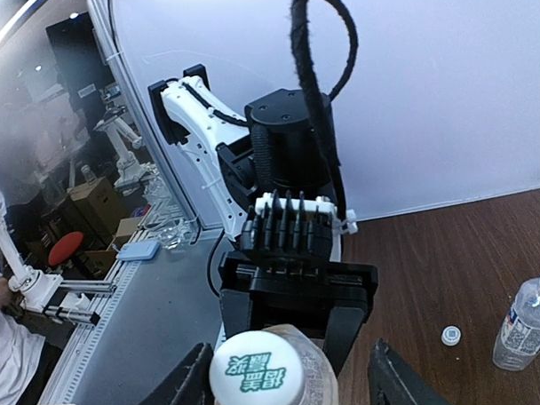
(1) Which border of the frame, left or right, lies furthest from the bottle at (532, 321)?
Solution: left
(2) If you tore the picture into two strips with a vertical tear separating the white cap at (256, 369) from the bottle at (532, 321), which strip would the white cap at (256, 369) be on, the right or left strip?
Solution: left
